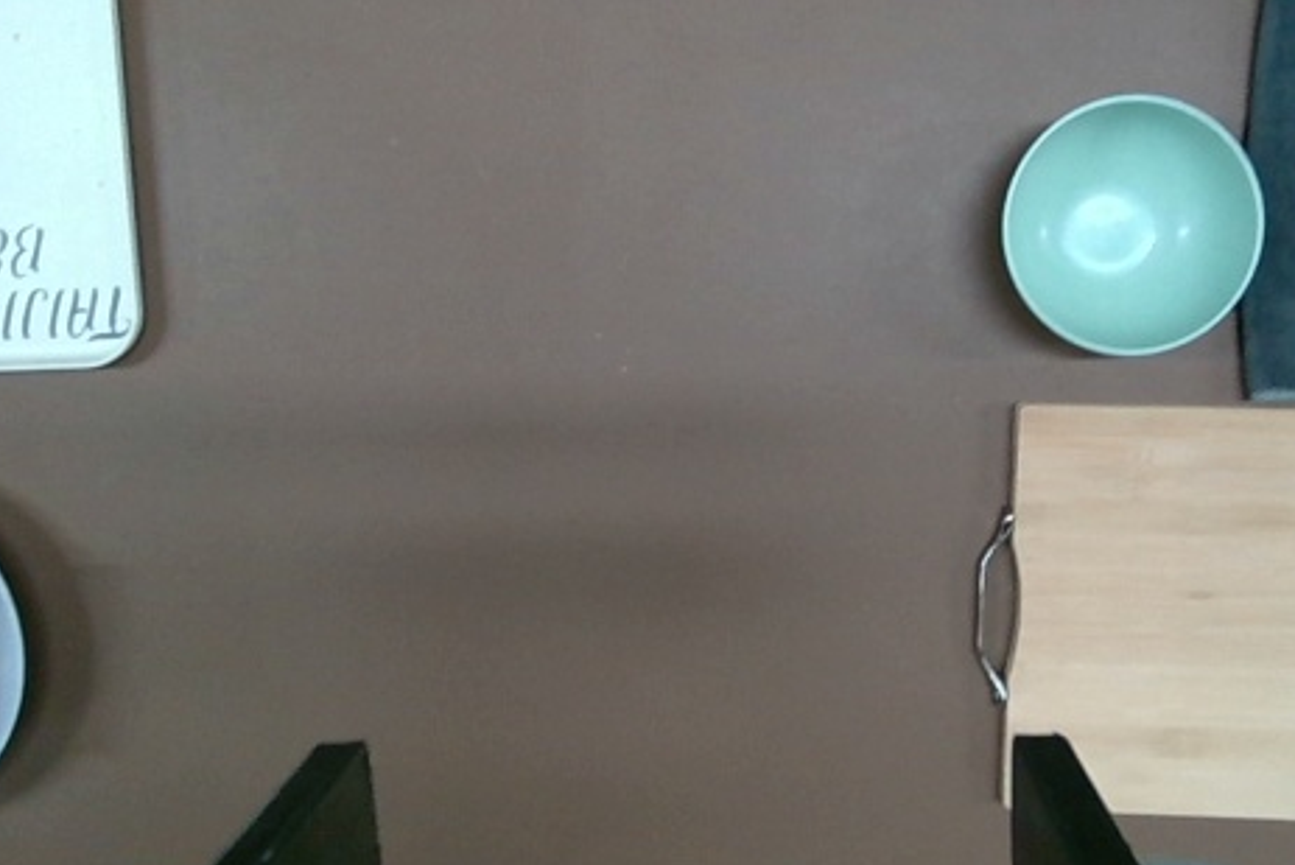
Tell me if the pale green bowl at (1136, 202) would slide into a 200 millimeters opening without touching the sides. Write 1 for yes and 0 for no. 1
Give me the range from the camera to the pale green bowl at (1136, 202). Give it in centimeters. Approximately 59.0 centimeters
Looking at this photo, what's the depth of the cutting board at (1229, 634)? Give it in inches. Approximately 24.0 inches
